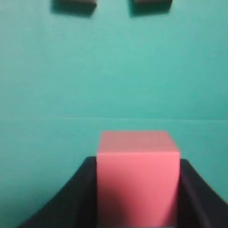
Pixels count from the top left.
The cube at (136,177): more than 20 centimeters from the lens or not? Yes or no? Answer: No.
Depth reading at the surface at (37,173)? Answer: 25.6 centimeters.
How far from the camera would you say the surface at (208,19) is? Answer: 21.6 centimeters.
